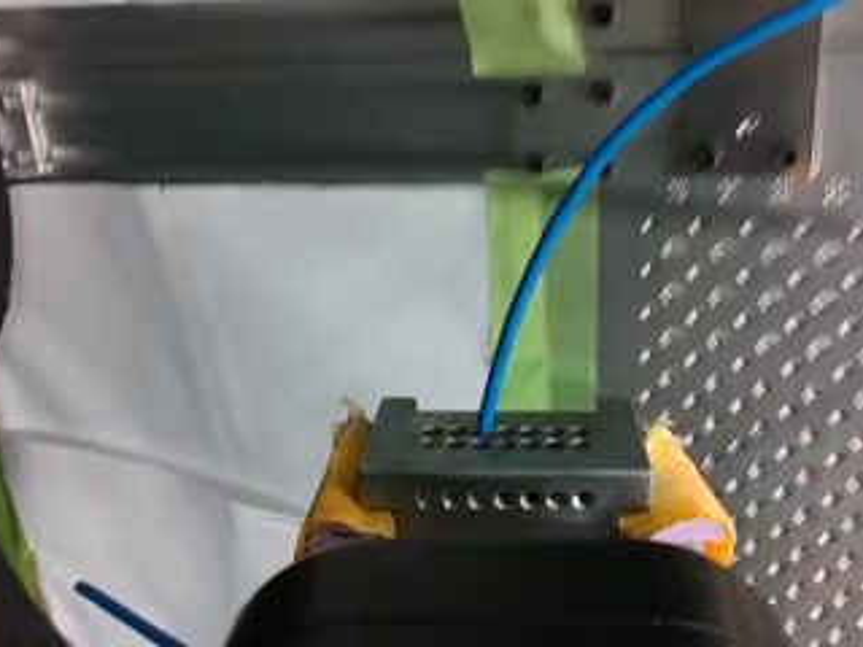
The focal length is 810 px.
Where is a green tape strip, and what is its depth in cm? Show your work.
Pixel: (524, 41)
Edges: (467, 37), (581, 37)
Apparent size = 581 - 467 = 114 px
Physical size ≈ 4.9 cm
Distance = focal length × physical size / apparent size = 810 × 4.9 / 114 = 34.8 cm
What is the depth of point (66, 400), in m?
0.53
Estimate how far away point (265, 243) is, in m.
0.42
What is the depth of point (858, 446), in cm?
34.3
